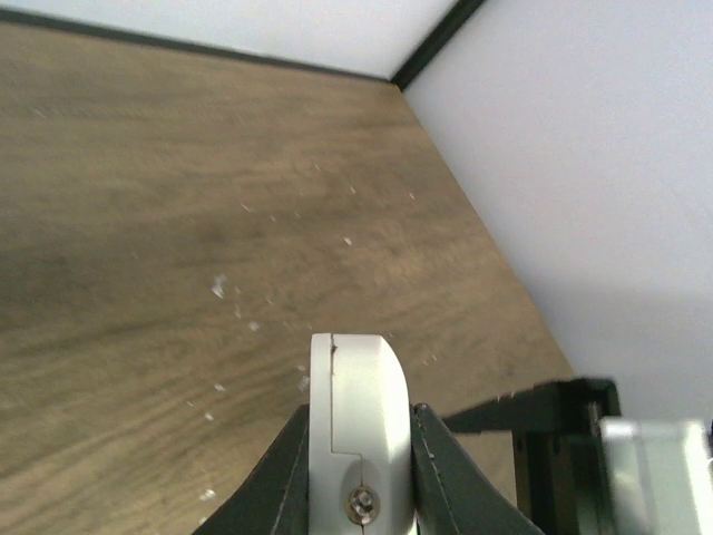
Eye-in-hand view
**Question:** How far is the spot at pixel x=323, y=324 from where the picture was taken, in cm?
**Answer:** 42.9 cm

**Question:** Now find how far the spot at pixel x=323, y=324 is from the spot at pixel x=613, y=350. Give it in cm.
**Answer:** 50.8 cm

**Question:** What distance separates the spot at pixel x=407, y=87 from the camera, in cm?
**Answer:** 82.2 cm

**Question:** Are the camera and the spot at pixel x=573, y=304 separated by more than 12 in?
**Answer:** Yes

